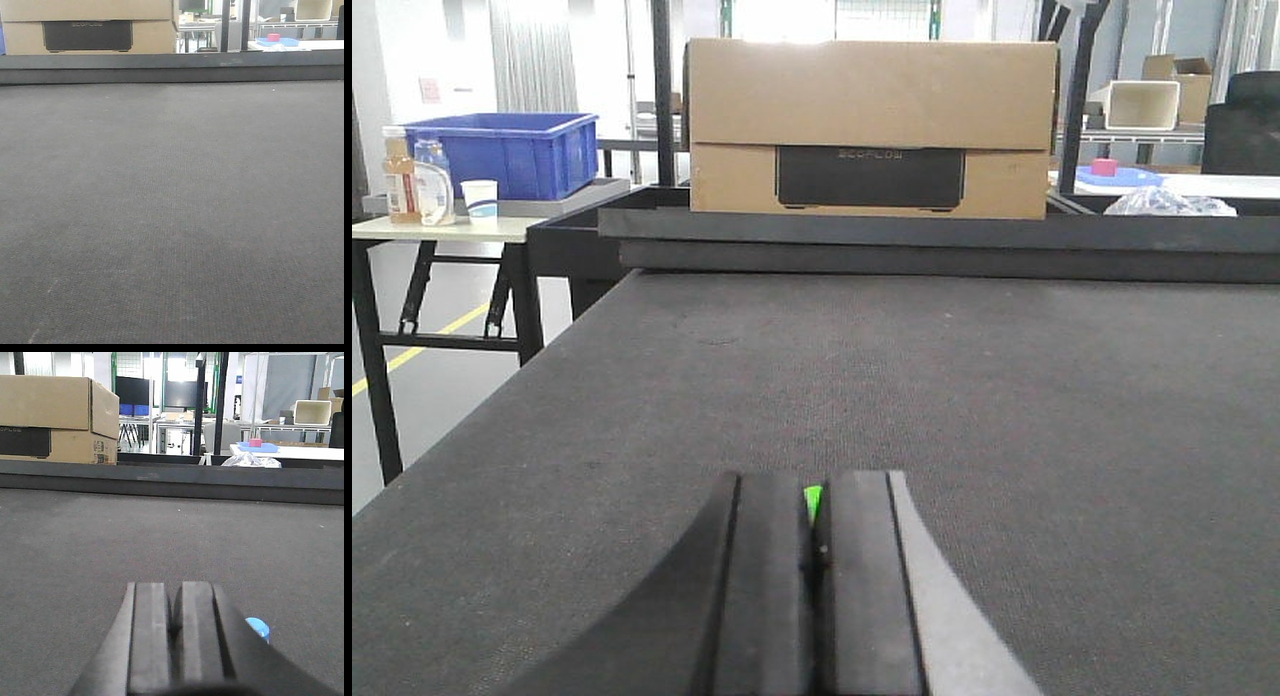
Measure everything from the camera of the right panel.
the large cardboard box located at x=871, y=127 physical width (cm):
22
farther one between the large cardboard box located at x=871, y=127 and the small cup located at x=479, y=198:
small cup
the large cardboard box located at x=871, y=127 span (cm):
49
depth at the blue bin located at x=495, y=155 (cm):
166
